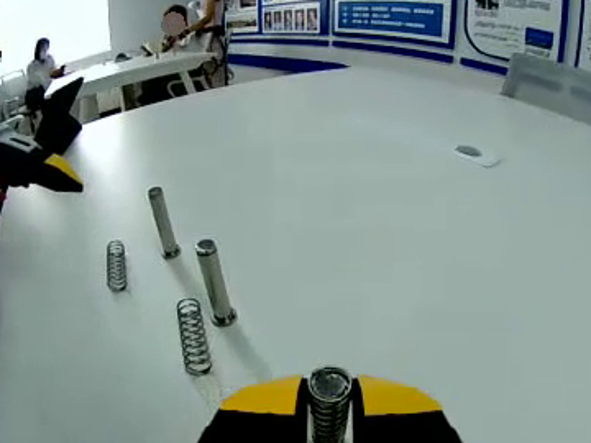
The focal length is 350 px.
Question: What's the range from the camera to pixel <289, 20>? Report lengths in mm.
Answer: It's roughly 2998 mm from the lens.

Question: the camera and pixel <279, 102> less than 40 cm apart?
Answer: no

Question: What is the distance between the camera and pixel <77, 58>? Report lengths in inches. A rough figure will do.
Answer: 126 in or so.

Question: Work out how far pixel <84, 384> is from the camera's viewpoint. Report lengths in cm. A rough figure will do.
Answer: Around 17 cm.

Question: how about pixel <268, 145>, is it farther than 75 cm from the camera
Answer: no

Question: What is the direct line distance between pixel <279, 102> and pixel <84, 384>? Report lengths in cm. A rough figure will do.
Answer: The distance is about 64 cm.

